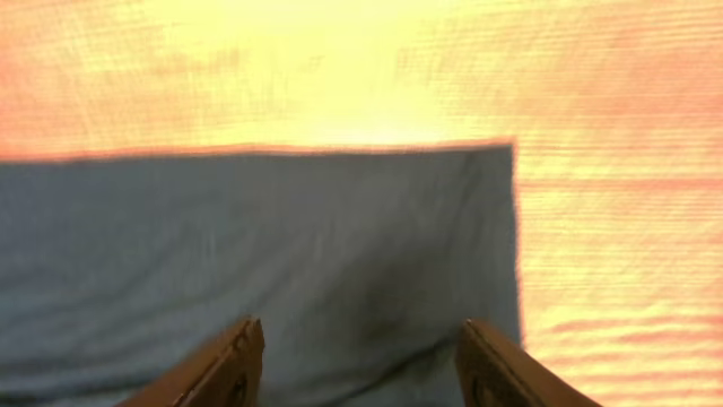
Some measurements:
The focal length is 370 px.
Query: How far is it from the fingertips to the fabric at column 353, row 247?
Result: approximately 148 mm
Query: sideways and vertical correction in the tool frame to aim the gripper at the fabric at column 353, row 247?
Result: 4 mm to the left, then 57 mm down
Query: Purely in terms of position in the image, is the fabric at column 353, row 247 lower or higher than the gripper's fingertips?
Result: higher
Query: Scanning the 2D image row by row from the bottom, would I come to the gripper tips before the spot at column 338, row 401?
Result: no
